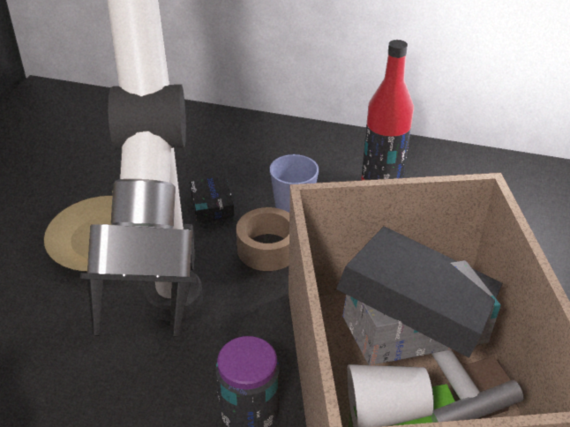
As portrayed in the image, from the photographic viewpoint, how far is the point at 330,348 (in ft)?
3.468

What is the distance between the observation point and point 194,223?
126.9 centimetres

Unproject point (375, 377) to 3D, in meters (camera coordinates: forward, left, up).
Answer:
(0.849, -0.106, -0.192)

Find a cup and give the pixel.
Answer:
(388, 394)

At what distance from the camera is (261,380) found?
88.6cm

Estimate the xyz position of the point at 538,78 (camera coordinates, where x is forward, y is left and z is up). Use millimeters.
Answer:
(1333, -468, 248)

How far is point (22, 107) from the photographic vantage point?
61.10 inches

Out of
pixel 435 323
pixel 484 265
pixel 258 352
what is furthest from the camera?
pixel 484 265

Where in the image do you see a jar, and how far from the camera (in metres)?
(248, 385), 0.883 metres

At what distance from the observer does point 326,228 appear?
1.045 m

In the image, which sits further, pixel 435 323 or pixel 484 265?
pixel 484 265

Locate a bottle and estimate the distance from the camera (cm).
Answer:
(388, 121), 119.5 cm

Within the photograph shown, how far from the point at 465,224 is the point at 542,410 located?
0.286 metres

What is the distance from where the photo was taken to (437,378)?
1.020 metres

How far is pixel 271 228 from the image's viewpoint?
4.069ft

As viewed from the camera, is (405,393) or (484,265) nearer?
(405,393)

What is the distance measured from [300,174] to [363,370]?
48.6 cm

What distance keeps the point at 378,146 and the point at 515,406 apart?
1.562 feet

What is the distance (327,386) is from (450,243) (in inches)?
16.57

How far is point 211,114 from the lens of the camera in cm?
153.5
